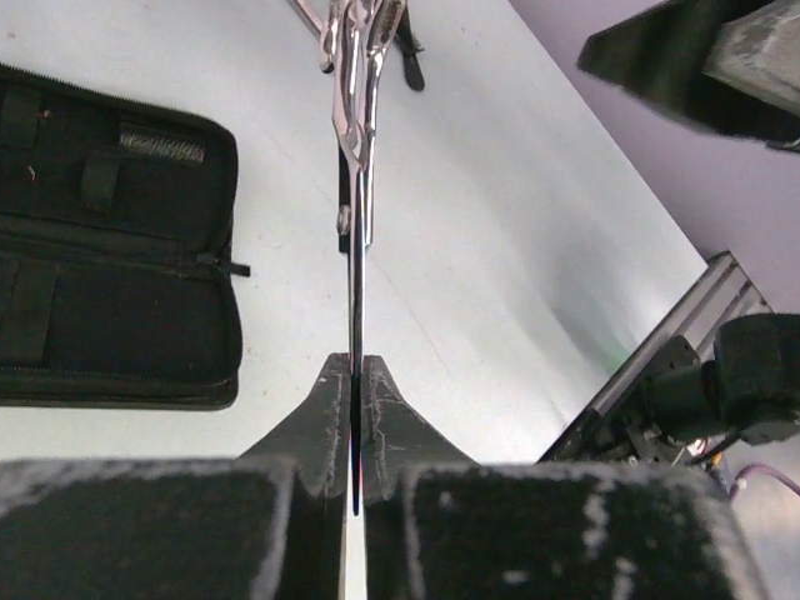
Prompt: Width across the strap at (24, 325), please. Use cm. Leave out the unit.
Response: 2.0

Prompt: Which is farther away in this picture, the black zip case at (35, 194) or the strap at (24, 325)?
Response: black zip case

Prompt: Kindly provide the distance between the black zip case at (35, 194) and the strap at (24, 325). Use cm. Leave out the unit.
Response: 9.2

